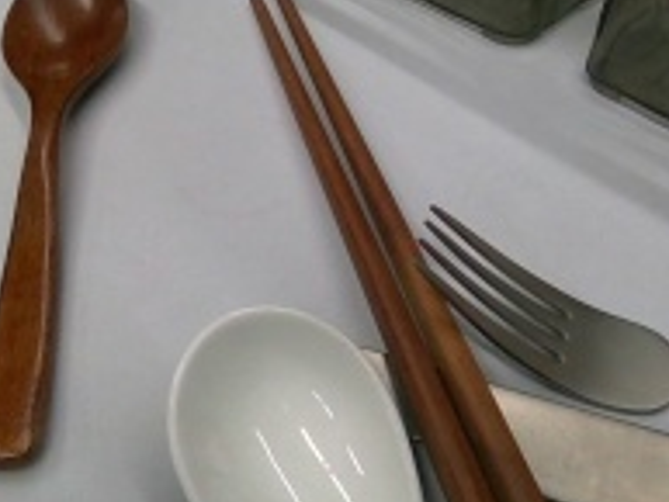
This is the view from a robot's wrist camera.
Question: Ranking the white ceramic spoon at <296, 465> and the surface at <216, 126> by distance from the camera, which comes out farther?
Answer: The surface at <216, 126> is the more distant one.

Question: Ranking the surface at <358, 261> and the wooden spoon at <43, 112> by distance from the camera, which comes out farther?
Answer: The wooden spoon at <43, 112> is the more distant one.

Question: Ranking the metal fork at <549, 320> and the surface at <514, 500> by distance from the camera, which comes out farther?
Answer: The metal fork at <549, 320> is the more distant one.

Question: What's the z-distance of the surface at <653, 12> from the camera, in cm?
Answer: Around 20 cm.

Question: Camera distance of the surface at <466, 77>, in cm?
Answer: The surface at <466, 77> sits about 23 cm away.

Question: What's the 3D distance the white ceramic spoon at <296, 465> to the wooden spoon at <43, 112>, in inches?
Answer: Roughly 5 in.

